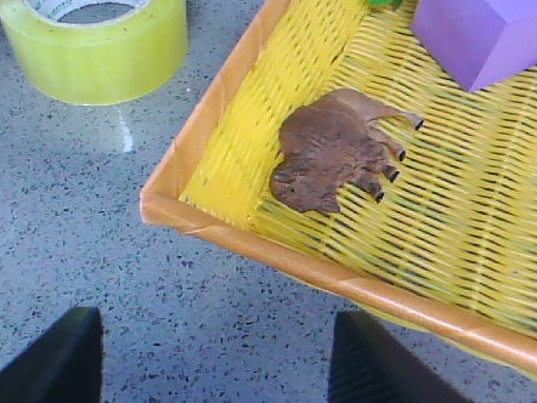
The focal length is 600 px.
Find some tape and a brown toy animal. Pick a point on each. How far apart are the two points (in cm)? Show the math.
Tape: at (113, 61), depth ≈ 33.3 cm
Brown toy animal: at (332, 141), depth ≈ 29.0 cm
Difference across the image ≈ 12.4 cm
Depth difference = 33.3 - 29.0 = 4.3 cm
Straight-line distance = √(difference across the image² + depth difference²) = √(12.4² + 4.3²) = 13.1 cm
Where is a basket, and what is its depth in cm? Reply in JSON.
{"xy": [482, 250], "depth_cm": 28.7}
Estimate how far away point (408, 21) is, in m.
0.376
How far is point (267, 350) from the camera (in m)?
0.273
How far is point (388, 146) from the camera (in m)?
0.301
